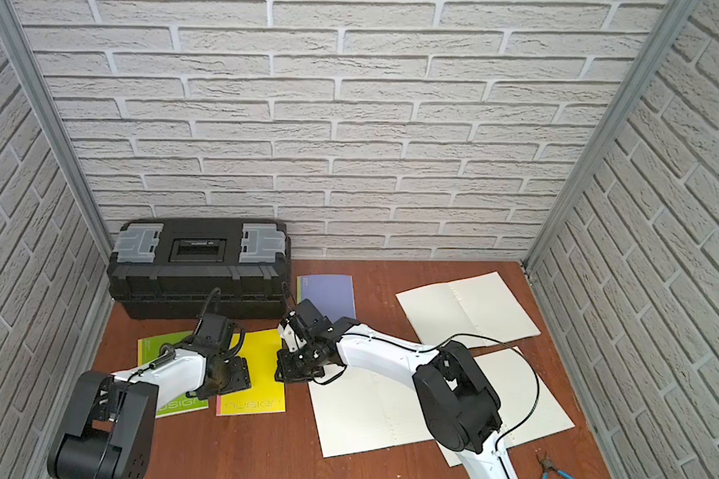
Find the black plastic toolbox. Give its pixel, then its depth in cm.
(165, 268), 97.1 cm
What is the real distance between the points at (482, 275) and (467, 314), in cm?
15.5
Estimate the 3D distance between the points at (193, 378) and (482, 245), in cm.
93.0
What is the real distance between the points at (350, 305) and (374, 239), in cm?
21.9
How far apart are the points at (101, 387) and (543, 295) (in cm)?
116.7
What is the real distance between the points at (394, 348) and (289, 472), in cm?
37.4
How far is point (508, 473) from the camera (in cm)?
62.4
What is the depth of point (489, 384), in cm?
61.4
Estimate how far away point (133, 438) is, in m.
0.483
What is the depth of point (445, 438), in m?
0.599
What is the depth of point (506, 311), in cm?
112.5
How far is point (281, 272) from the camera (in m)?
0.984
